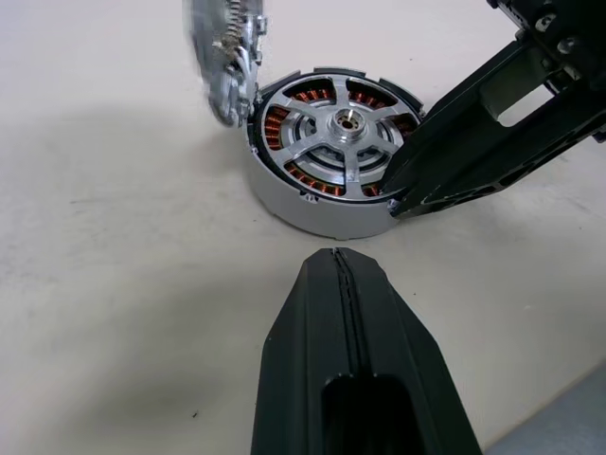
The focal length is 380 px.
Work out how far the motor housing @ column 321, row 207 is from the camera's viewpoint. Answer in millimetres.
156 millimetres.
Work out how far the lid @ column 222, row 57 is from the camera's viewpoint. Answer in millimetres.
154 millimetres.
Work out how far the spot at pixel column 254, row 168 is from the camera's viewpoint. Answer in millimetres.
165 millimetres.
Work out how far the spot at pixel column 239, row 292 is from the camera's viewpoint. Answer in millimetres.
146 millimetres.
